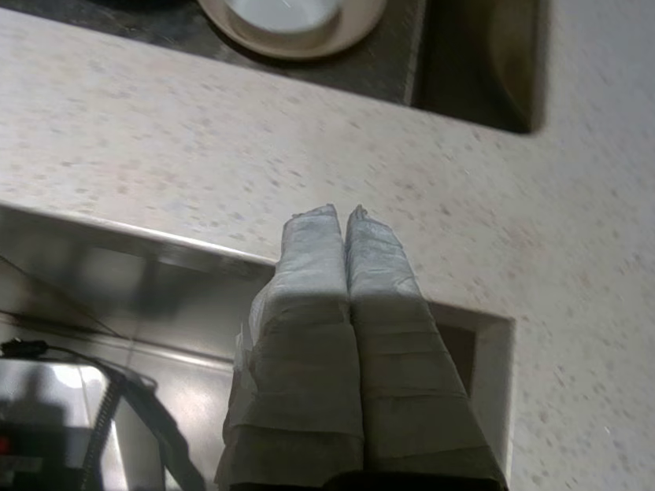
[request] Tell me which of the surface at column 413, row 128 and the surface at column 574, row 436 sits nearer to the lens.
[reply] Comparing how far the surface at column 413, row 128 and the surface at column 574, row 436 are from the camera, the nearer is the surface at column 574, row 436.
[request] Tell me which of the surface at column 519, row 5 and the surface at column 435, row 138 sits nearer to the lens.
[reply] Comparing how far the surface at column 519, row 5 and the surface at column 435, row 138 are from the camera, the nearer is the surface at column 435, row 138.
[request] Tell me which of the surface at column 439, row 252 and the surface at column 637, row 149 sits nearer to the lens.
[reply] Comparing how far the surface at column 439, row 252 and the surface at column 637, row 149 are from the camera, the nearer is the surface at column 439, row 252.
